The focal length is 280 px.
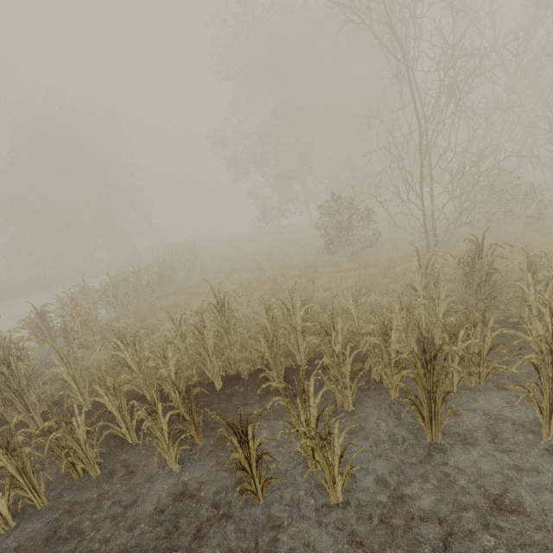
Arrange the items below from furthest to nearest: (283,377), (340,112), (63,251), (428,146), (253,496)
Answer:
(63,251) → (340,112) → (428,146) → (283,377) → (253,496)

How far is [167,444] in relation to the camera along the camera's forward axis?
3.90 m

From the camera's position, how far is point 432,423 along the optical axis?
140 inches

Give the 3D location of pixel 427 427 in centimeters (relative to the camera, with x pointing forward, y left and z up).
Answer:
(354, -193, -193)

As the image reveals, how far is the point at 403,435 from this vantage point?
3.85 meters

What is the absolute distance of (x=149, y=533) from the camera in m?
3.30

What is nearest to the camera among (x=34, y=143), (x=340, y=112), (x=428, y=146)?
(x=428, y=146)

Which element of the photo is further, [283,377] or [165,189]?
[165,189]

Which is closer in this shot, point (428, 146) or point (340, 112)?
point (428, 146)

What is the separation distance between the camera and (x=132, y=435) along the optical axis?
469 centimetres

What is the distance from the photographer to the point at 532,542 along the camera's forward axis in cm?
257

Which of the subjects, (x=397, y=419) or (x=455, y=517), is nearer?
(x=455, y=517)

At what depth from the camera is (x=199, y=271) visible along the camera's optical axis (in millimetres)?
15250

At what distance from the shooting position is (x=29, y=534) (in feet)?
11.7

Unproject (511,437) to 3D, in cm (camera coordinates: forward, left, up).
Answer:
(353, -299, -206)

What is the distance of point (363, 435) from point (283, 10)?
27.8 meters

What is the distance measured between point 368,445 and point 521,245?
9016 millimetres

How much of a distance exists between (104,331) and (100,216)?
24378 millimetres

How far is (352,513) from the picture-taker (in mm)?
3072

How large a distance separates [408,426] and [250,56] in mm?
27813

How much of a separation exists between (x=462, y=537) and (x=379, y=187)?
887cm
